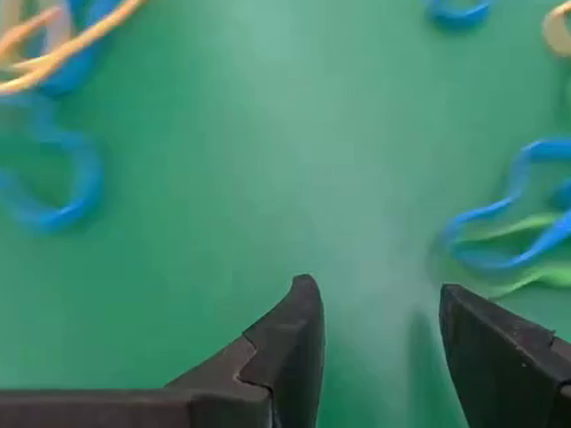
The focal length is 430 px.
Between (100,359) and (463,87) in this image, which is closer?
(100,359)

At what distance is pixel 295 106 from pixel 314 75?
15 mm

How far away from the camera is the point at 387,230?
5.33 inches

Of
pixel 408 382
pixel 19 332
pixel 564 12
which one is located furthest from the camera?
pixel 564 12

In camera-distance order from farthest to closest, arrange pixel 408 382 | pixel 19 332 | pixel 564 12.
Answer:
pixel 564 12, pixel 19 332, pixel 408 382

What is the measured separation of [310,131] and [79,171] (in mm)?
80

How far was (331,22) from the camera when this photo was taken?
0.17m

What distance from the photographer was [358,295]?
0.13 meters

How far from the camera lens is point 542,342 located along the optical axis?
67 millimetres

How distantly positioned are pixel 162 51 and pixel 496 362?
0.16 metres

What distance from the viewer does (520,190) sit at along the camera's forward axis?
133mm

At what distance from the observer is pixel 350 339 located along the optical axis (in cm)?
12.4

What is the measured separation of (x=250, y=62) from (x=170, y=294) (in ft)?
0.30

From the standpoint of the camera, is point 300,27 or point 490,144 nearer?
point 490,144

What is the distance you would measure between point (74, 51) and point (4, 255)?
0.07 meters

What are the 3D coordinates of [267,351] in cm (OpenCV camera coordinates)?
(-0.3, 2.2, 6.9)

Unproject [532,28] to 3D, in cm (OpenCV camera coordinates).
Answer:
(9.7, -7.3, 15.9)

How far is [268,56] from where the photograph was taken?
0.17 metres

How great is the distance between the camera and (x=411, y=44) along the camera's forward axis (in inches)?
6.41

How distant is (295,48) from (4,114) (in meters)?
0.11

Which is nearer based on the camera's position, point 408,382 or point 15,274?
point 408,382

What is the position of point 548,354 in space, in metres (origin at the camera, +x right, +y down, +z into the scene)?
(0.042, 0.022, 0.063)

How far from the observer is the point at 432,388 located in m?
0.12
